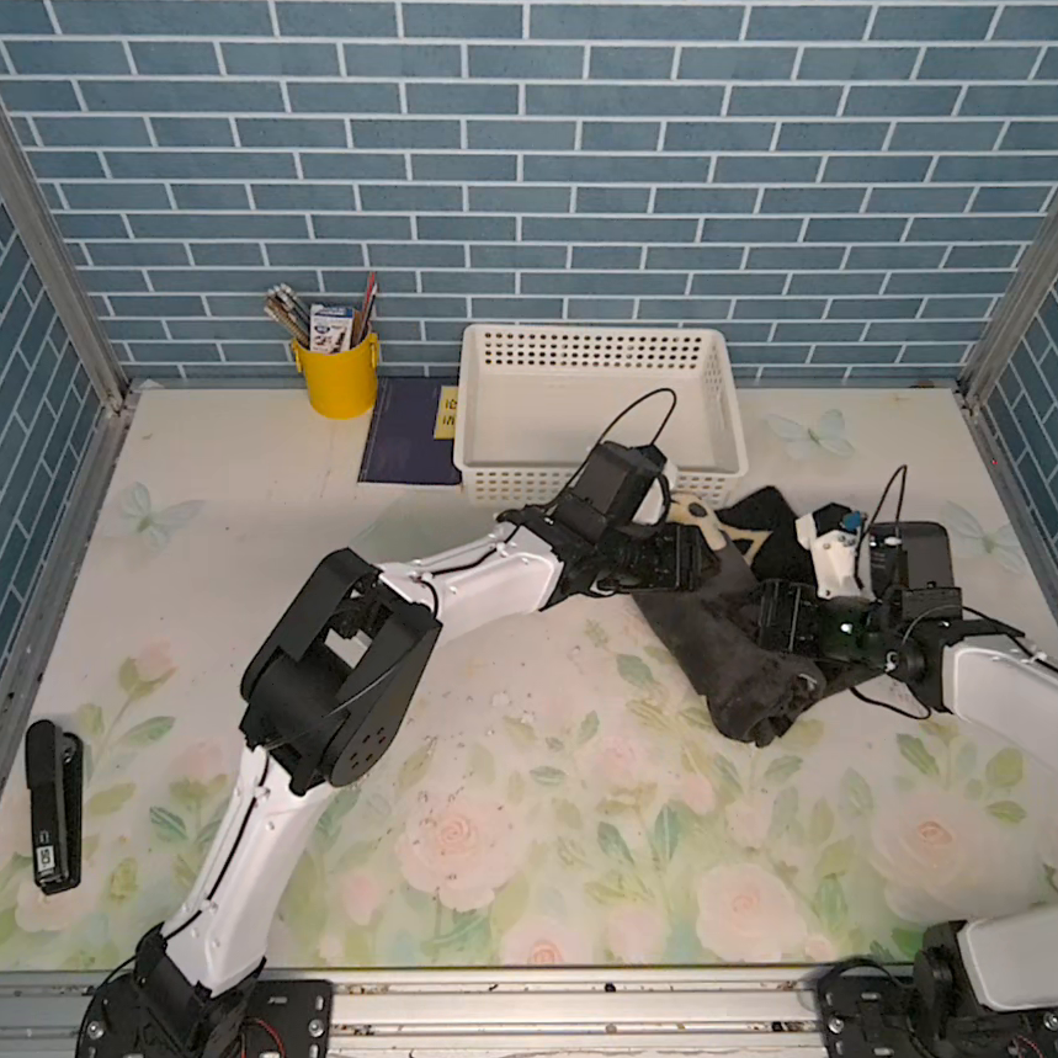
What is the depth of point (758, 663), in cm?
85.7
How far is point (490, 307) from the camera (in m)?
1.172
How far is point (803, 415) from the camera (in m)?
1.211
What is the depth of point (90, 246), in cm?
109.8
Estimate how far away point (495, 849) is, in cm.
84.9
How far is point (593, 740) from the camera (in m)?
0.917
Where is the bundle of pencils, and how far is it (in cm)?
(280, 302), 107.4 cm
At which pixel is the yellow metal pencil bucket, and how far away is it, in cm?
(340, 384), 116.5 cm
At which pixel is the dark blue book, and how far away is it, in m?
(405, 405), 1.197 m
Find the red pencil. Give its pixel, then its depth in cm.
(371, 288), 112.9 cm
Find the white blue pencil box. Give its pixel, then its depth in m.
(331, 327), 1.072 m
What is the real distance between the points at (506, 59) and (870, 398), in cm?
67.1
